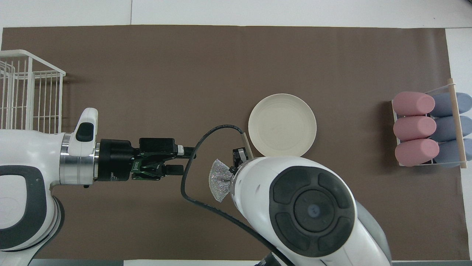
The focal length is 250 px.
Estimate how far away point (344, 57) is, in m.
0.886
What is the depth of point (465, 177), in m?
0.844
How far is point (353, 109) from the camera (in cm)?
87.1
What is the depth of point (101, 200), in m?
0.823
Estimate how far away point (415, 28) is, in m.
0.892
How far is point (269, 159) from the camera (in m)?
0.262
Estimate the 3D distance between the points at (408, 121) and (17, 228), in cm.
90.9
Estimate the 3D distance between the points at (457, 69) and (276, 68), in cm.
62.9
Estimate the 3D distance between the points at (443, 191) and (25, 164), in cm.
111.0
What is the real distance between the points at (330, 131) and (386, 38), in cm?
39.2
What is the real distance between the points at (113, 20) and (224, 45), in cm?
41.2
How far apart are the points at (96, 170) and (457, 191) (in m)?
1.058
